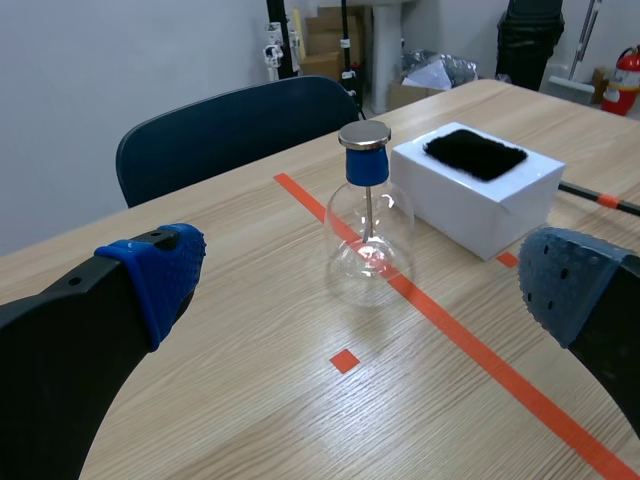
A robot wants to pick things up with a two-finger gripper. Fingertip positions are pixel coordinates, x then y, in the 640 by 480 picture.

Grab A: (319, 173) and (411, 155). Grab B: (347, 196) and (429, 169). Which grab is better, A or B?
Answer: A

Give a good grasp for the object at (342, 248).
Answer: [[332, 172], [399, 156]]

